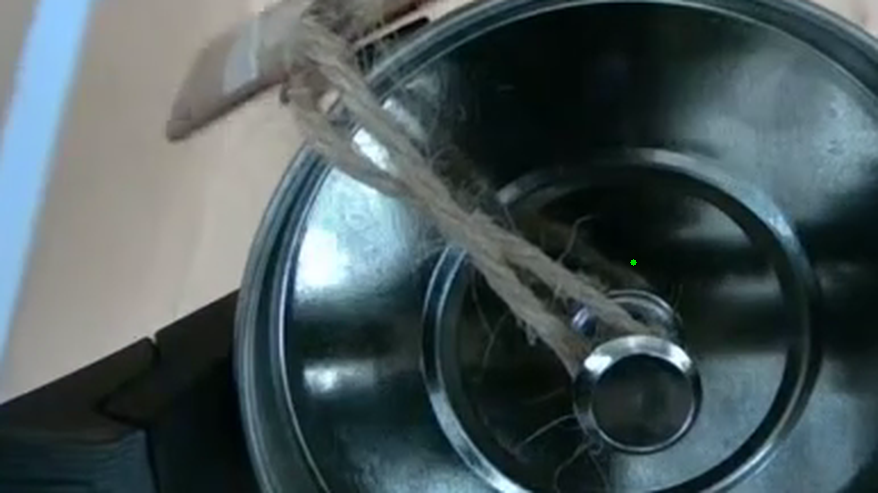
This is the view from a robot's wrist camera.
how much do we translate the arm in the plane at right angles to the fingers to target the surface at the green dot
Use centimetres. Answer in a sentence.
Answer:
Depth aside, aligning with the surface at the green dot needs a move of 0.3 centimeters right and 1.4 centimeters up.
